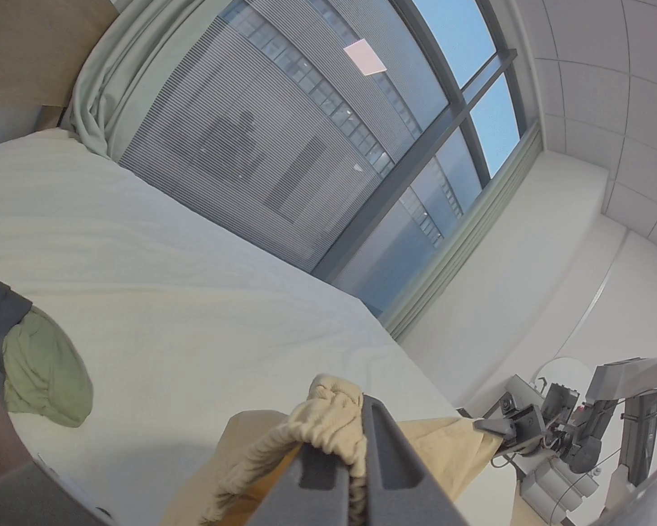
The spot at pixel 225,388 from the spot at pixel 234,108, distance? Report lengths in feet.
Close to 3.7 ft.

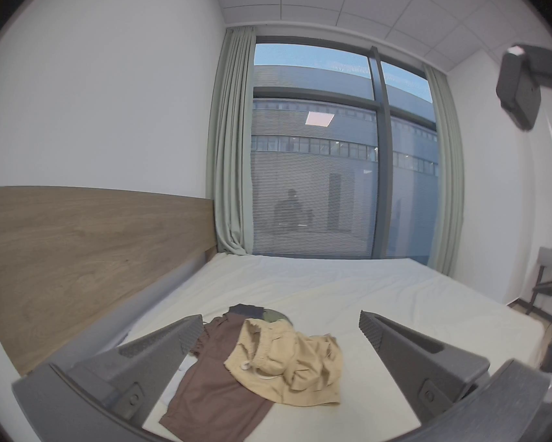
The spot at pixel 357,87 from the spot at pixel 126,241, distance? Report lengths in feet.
Close to 7.8 ft.

